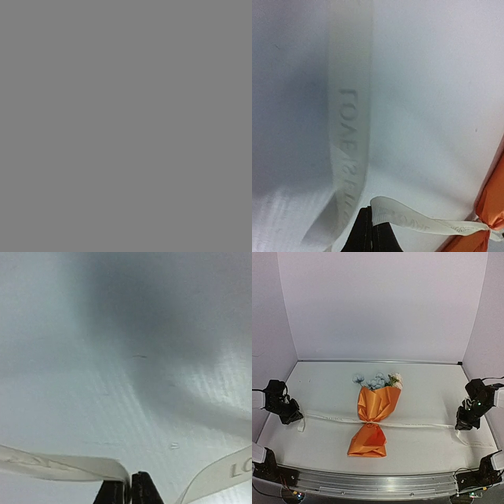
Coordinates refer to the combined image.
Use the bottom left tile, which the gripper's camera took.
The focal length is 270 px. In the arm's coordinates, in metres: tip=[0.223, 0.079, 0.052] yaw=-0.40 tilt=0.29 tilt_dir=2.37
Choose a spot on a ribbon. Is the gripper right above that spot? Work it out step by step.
Ribbon: pixel (0, 455)
Spot straight below the gripper: (159, 403)
Gap right in the picture ≈ -0.134 m
Gap up in the picture ≈ -0.081 m
Picture right, in the arm's axes = (cos(yaw), sin(yaw)) = (cos(-0.40), sin(-0.40)) = (0.921, -0.389)
Picture up, in the arm's axes = (-sin(yaw), cos(yaw)) = (0.389, 0.921)
Move = gap right × picture right + gap up × picture up = -0.134 × (0.921, -0.389) + (-0.081) × (0.389, 0.921) = (-0.155, -0.022) m
New position = tip + move = (0.223, 0.079) + (-0.155, -0.022) = (0.068, 0.057) m
Distance to move = √((-0.155)² + (-0.022)²) = 0.157 m
Lined up (within 0.02 m)? 0.157 ≥ 0.02, so no
